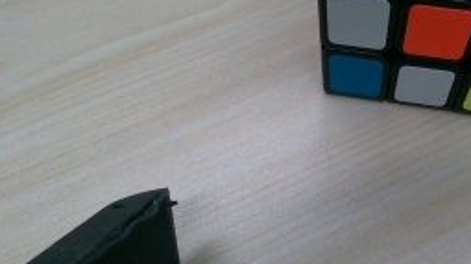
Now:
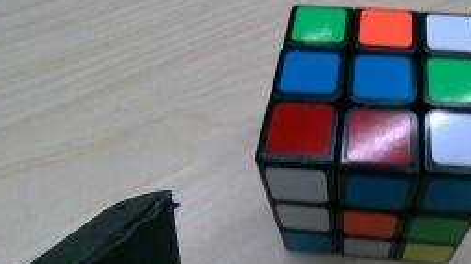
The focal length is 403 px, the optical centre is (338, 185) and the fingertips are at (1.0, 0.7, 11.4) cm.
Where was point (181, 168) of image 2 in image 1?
[209, 9]
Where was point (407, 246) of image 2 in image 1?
out of view
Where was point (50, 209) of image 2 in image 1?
[58, 40]
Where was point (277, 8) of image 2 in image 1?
out of view
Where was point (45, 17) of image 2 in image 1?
out of view
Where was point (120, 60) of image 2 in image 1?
out of view
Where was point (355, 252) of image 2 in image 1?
[407, 97]
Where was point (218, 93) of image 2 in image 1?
out of view
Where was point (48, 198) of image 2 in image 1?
[57, 29]
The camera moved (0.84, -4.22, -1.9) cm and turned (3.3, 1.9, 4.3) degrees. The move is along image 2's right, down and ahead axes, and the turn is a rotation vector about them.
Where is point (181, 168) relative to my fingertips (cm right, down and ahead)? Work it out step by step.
In image 1: (209, 9)
Lens distortion: small
Corrected for the turn = (209, 9) rotated by (-3.3, -1.9, -4.3) degrees = (185, 45)
Shift in y = 45 - 168 = -123 px
Pixels from centre = 45 - 185 = -140 px
Depth = (focal length * move down - pixels from centre * move ahead) / shift = (403 * (-4.22) - (-140) * (-1.9)) / (-123) = (-1700.66 - 266) / (-123) = -1966.66 / (-123) = 16.0 cm
Right of the camera = (x - centre x) * depth / focal length = (181 - 338) * 16.0 / 403 = -6.2 cm
Down from the camera = (y - centre y) * depth / focal length = (168 - 185) * 16.0 / 403 = -0.7 cm
From the fingertips = (right, down, depth) - fingertips = (-6.2, -0.7, 16.0) - (1.0, 0.7, 11.4) = (-7.2, -1.4, 4.6) cm
Between the fingers? no
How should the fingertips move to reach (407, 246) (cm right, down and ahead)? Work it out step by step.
In image 1: out of view, so can't triangulate
Depth ≈ 12.4 cm
Right of the camera = (x - centre x) * depth / focal length = (407 - 338) * 12.4 / 403 = 2.1 cm
Down from the camera = (y - centre y) * depth / focal length = (246 - 185) * 12.4 / 403 = 1.9 cm
From the fingertips = (right, down, depth) - fingertips = (2.1, 1.9, 12.4) - (1.0, 0.7, 11.4) = (1.1, 1.2, 1.0) cm
Between the fingers? maybe
